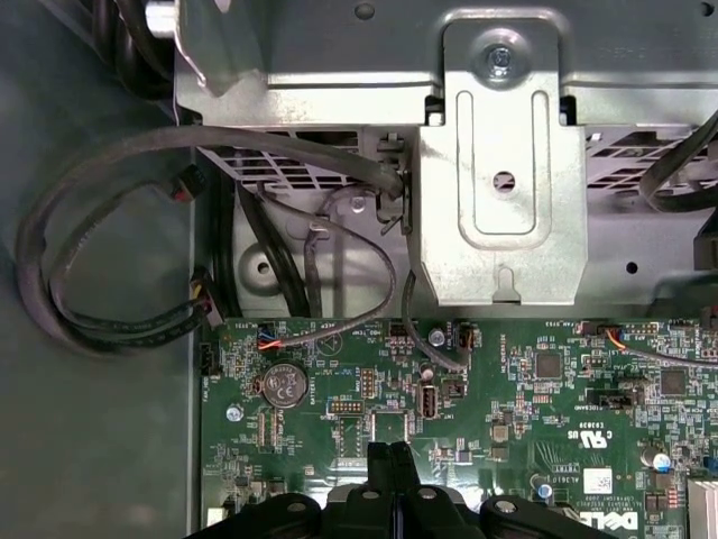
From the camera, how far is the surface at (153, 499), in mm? It's about 168 millimetres away.
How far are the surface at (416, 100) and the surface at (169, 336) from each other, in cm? The distance is about 11.2 centimetres.
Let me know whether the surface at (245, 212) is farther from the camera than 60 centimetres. no
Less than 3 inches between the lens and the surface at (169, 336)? no
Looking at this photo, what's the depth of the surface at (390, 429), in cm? Maybe 20.7 centimetres.
